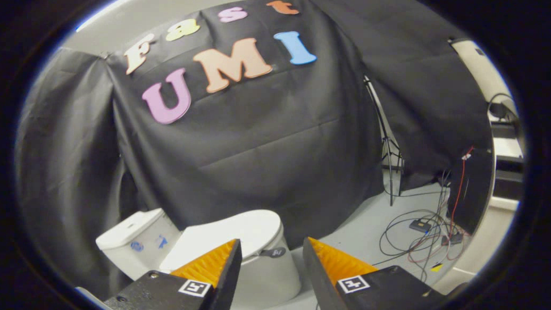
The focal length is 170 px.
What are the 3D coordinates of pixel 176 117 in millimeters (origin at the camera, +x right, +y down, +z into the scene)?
(-489, -223, 734)

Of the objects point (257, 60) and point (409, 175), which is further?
point (409, 175)

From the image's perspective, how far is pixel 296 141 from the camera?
80.6 centimetres

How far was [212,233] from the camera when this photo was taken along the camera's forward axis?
0.44 metres

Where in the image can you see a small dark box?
[419, 224]

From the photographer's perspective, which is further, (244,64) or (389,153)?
(389,153)

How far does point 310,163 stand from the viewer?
2.706ft

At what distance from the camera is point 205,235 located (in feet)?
1.41

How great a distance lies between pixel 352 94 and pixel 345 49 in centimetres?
41.4

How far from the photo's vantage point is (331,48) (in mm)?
802

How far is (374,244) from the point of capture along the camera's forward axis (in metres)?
0.57

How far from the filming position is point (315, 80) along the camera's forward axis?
2.647 ft

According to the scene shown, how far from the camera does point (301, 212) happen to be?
2.769 ft

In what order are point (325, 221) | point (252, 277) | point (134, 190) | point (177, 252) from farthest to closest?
point (325, 221)
point (134, 190)
point (177, 252)
point (252, 277)

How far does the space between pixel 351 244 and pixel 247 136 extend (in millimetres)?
770

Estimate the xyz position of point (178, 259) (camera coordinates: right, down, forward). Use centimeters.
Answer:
(-25.7, 31.1, 31.0)

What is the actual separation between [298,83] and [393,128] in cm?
74.0

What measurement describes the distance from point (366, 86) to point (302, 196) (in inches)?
35.54

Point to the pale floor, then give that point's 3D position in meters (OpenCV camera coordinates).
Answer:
(355,224), at (0.449, 0.441, 0.811)

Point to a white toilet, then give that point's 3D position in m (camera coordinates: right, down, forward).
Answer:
[269,277], at (-0.013, 0.324, 0.295)
